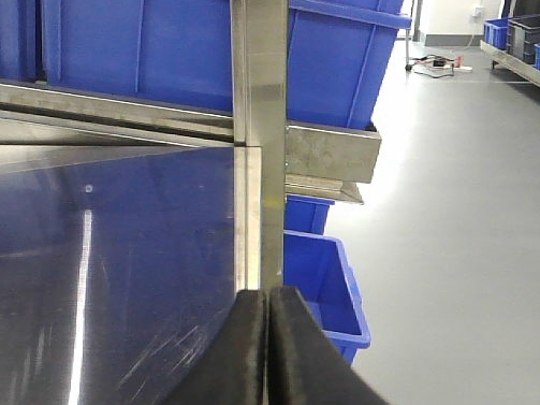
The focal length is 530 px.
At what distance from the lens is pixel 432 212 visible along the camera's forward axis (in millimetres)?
2204

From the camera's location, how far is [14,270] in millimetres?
391

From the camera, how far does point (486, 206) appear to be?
226.3 cm

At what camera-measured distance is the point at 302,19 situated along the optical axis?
0.670 meters

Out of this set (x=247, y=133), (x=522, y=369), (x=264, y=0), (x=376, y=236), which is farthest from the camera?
(x=376, y=236)

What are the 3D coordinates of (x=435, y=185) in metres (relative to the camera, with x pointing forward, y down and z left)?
(2.443, -0.078, -0.756)

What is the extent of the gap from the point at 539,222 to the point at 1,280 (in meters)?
2.163

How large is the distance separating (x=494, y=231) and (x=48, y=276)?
1971mm

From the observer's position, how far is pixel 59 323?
0.341 meters

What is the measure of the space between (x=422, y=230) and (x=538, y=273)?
423 millimetres

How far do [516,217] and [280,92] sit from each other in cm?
185.7

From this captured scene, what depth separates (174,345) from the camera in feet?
1.075

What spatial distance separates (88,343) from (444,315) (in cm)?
144.5

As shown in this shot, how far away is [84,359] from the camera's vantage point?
31.4 centimetres

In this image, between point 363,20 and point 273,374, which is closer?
point 273,374

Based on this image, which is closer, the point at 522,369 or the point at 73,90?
the point at 73,90

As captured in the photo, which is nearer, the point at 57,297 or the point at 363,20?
the point at 57,297

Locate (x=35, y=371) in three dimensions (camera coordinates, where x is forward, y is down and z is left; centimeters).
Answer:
(30.4, 9.6, 13.3)

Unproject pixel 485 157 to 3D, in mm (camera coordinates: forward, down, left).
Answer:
(2757, -233, -1111)

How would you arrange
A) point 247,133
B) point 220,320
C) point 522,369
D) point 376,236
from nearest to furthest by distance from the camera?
point 220,320
point 247,133
point 522,369
point 376,236

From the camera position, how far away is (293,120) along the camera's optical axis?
2.357 feet

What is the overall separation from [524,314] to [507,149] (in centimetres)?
146.4

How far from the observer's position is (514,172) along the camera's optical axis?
2.592 metres
